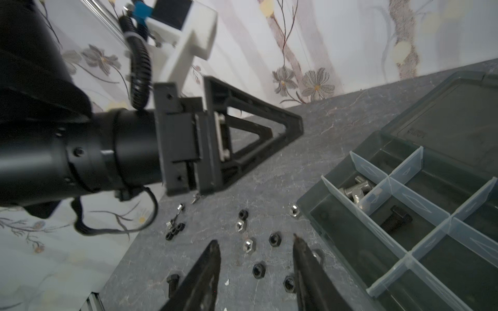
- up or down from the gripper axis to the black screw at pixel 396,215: down
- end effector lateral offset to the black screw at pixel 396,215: 20.2 cm to the right
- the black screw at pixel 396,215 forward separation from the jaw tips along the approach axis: 11.9 cm
